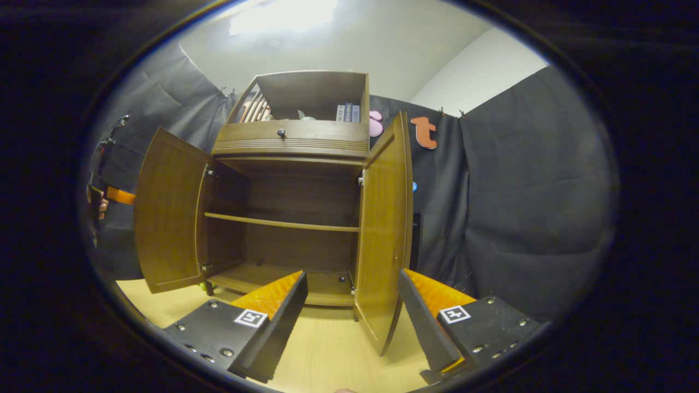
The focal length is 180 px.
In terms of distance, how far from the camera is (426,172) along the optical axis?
3.064 feet

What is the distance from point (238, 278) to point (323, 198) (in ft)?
1.686

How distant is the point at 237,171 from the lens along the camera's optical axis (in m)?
0.596

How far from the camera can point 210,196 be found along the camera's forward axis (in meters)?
0.437

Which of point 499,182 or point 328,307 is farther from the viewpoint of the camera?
point 499,182

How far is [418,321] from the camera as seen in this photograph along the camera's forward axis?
3.25 inches

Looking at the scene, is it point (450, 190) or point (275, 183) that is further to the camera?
point (450, 190)

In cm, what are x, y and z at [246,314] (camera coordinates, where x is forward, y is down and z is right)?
(6.2, 7.0, -5.6)

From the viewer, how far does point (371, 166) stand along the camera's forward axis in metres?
0.418

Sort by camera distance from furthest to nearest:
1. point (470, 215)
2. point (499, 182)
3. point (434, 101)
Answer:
point (434, 101) → point (470, 215) → point (499, 182)

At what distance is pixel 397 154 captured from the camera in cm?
25.3

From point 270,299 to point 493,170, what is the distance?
43.24 inches

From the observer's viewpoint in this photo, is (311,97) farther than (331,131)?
Yes

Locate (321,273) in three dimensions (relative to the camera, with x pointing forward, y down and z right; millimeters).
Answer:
(711, 364, -130)

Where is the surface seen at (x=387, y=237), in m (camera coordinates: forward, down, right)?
(0.266, 0.065, 0.057)

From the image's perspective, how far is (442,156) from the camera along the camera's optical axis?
946 mm

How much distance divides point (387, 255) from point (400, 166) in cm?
15.3

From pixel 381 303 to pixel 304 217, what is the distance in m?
0.565

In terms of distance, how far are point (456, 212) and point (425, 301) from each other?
3.167 ft

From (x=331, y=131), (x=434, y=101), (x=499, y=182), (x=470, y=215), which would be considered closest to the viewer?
(x=331, y=131)

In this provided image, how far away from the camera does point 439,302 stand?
86 millimetres

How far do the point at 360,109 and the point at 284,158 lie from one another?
20.01 inches

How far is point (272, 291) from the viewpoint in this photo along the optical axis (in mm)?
102
